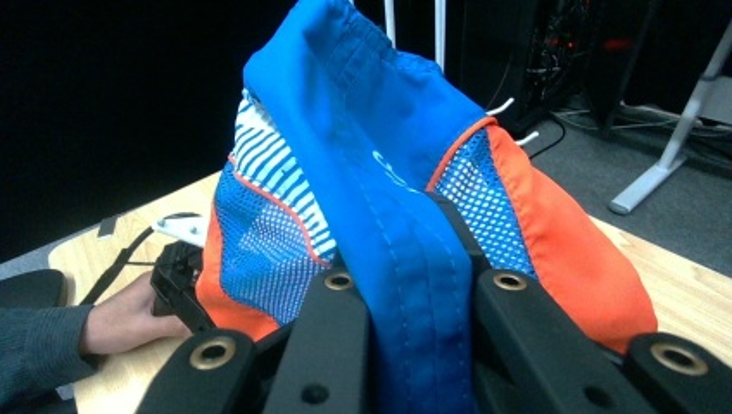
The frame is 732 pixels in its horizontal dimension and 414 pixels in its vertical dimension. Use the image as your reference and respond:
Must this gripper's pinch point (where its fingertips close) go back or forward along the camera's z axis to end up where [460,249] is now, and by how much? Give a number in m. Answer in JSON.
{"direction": "back", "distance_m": 0.033}

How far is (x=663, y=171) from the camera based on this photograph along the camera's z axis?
57.51 inches

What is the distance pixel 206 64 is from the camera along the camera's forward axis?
4.099ft

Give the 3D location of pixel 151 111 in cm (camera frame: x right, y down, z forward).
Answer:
(-70.4, -32.0, 123.0)

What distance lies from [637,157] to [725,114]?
1.092 feet

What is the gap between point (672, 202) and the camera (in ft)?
4.52

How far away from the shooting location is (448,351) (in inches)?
2.87

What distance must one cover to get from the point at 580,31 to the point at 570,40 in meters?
0.06

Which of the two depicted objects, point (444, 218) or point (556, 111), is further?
point (556, 111)

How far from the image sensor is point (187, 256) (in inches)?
14.31

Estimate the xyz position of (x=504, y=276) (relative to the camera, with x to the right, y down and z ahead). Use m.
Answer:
(0.029, 0.014, 0.076)

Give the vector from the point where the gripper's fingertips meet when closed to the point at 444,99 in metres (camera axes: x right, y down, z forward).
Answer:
(0.022, -0.050, 0.032)

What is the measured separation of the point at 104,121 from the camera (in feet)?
3.83

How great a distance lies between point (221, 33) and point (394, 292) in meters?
1.39

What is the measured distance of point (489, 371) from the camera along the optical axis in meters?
0.07

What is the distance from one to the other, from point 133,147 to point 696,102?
6.465 ft

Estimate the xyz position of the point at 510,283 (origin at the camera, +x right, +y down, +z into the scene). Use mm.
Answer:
(29, 15, 76)

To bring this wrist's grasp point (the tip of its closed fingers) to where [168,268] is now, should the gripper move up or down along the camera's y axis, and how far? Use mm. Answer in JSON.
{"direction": "down", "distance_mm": 50}

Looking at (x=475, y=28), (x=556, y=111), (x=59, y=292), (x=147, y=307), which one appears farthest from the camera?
(x=556, y=111)

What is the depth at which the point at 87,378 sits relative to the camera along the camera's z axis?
394 mm

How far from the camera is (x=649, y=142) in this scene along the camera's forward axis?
1.69m

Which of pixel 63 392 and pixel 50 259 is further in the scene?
pixel 50 259

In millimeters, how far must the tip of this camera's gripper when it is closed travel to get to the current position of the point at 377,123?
43

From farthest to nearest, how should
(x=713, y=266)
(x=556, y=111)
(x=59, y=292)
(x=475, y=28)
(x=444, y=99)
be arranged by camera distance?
(x=556, y=111), (x=475, y=28), (x=713, y=266), (x=59, y=292), (x=444, y=99)

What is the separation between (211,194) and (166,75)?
79.2cm

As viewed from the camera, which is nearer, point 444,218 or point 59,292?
point 444,218

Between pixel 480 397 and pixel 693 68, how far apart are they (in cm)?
231.3
